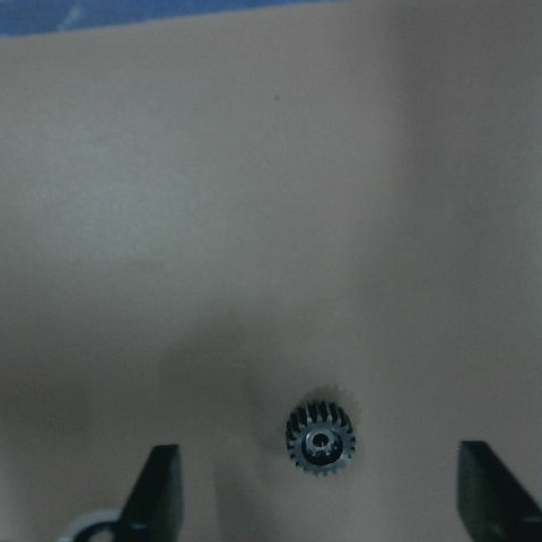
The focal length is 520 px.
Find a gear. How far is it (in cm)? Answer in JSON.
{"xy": [320, 431], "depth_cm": 16.7}
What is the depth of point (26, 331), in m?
0.163
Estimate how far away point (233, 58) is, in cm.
14.8
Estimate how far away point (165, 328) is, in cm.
16.5
